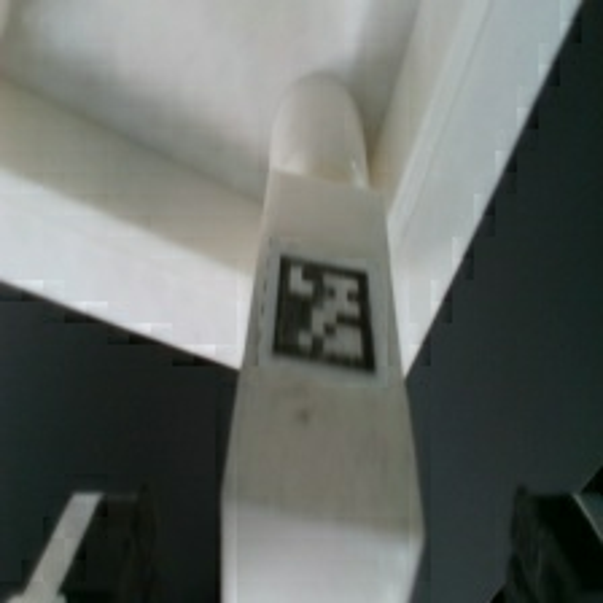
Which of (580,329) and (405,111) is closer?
(405,111)

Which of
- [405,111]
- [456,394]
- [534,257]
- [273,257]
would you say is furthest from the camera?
[456,394]

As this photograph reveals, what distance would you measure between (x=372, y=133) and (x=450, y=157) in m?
0.032

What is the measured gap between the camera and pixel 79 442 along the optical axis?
0.218 meters

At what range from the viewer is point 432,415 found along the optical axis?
214mm

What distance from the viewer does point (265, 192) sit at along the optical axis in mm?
154

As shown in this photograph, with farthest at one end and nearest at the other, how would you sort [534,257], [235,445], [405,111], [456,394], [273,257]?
[456,394]
[534,257]
[405,111]
[273,257]
[235,445]

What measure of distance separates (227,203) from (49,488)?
160mm

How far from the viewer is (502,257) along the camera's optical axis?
0.173 metres

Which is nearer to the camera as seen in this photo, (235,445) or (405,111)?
(235,445)

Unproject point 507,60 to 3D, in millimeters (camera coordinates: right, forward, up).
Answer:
(51, 108, 34)

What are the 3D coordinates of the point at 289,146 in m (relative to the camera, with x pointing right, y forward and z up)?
(-0.005, 0.124, 0.025)

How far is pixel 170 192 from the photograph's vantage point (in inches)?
5.65

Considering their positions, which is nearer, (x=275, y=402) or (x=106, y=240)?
(x=275, y=402)

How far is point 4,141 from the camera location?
0.420ft

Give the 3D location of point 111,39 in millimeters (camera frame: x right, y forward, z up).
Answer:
(-59, 130, 44)

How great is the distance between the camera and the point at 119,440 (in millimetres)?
218

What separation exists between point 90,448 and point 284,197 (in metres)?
0.166

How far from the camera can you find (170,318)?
145mm

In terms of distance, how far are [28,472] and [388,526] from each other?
231 millimetres

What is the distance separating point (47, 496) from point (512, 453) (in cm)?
25.5

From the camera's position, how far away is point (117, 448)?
22.0 centimetres

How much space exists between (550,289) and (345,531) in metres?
0.154
